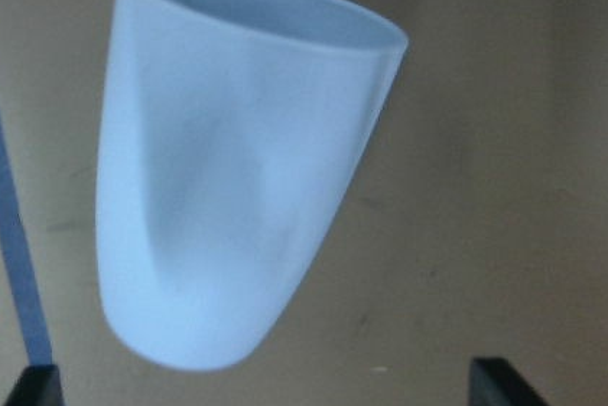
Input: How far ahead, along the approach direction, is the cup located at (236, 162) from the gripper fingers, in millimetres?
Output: The cup located at (236, 162): 28 millimetres.
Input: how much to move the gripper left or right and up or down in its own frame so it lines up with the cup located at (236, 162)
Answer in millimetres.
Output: Shift 5 millimetres left and 48 millimetres up.
